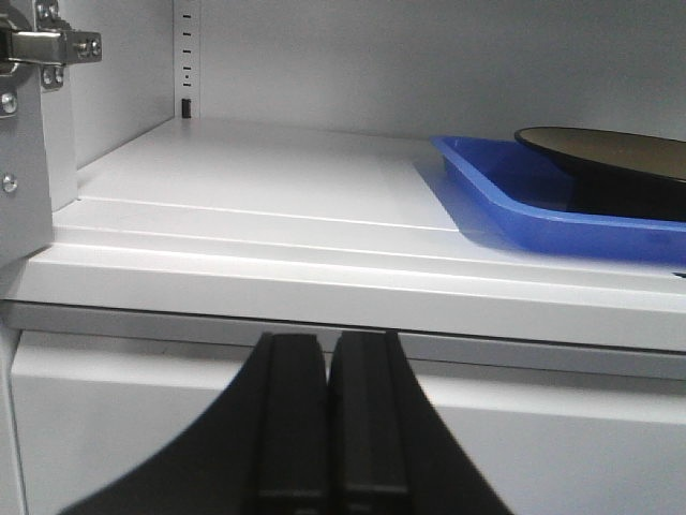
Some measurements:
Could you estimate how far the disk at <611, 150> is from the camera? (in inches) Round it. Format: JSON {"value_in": 20}
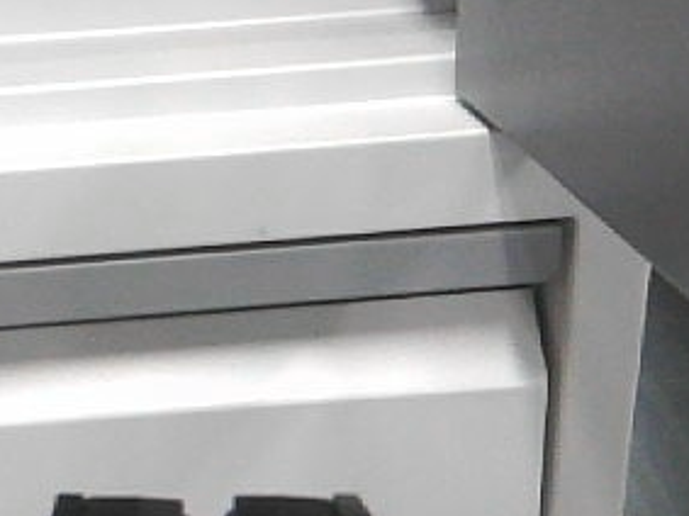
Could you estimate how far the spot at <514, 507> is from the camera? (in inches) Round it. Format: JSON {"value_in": 13}
